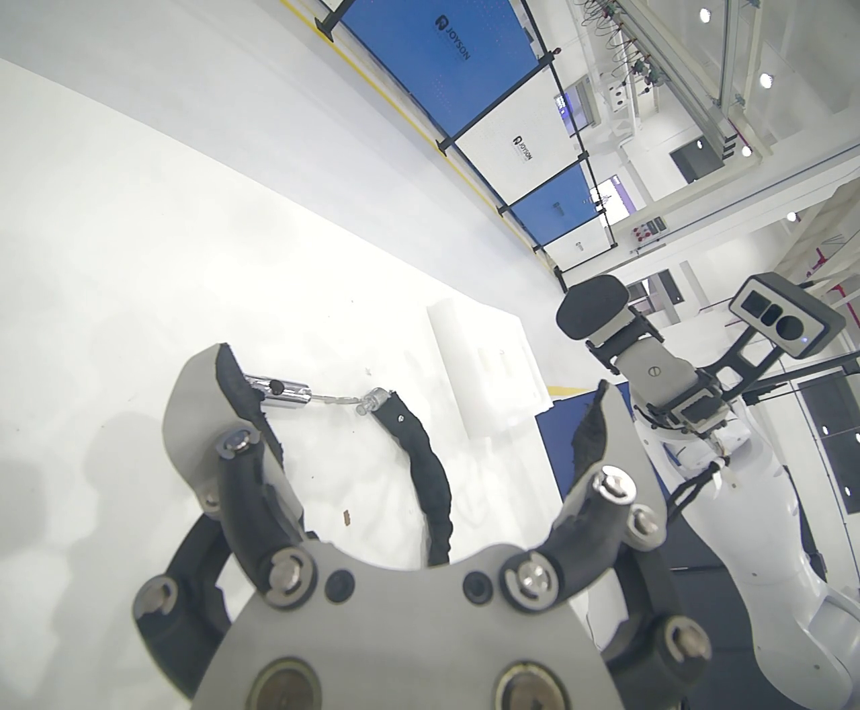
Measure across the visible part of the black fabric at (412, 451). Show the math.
True span ≈ 15.6 cm
Edge pixels: (391, 393), (449, 552)
Apparent span = √((449 − 391)² + (552 − 393)²) = 169 px
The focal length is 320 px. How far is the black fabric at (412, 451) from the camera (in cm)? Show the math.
Distance = focal length × true span / apparent span = 320 × 15.6 / 169 = 29.5 cm
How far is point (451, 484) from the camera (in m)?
0.362
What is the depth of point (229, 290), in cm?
23.7
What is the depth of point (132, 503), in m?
0.151
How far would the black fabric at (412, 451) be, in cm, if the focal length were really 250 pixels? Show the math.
Distance = focal length × true span / apparent span = 250 × 15.6 / 169 = 23.1 cm
